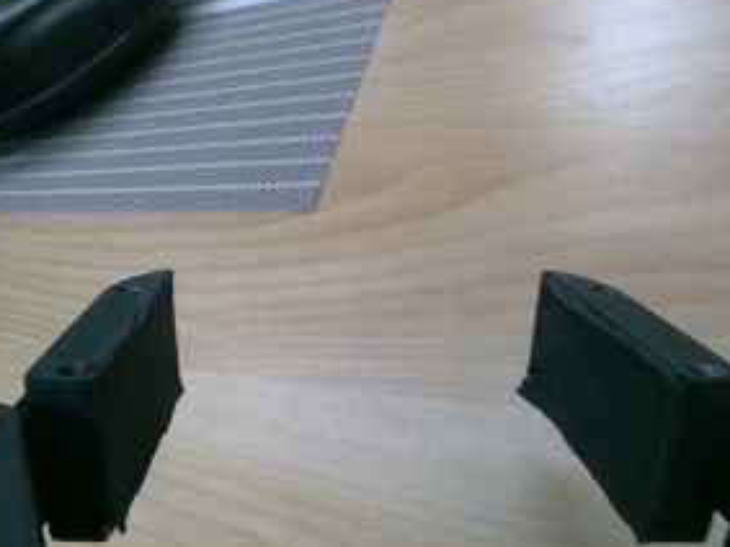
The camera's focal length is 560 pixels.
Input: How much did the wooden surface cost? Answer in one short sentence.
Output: I can't tell from the photo how much the wooden surface cost.
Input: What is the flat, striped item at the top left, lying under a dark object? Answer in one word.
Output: Placemat
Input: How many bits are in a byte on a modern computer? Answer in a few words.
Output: Eight bits
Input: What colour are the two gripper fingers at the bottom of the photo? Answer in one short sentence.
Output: The gripper fingers are black.
Input: what is distance of the placemat at (254, 119) to the camera
Give it in m. Round it. Answer in JSON.
Output: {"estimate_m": 0.24}
Input: Can you tell how far the point at (537, 171) is from the camera? Give it in m. Round it. Answer in JSON.
Output: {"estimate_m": 0.18}
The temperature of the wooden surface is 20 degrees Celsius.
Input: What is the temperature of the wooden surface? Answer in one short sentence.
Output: The wooden surface is at 20 degrees Celsius.
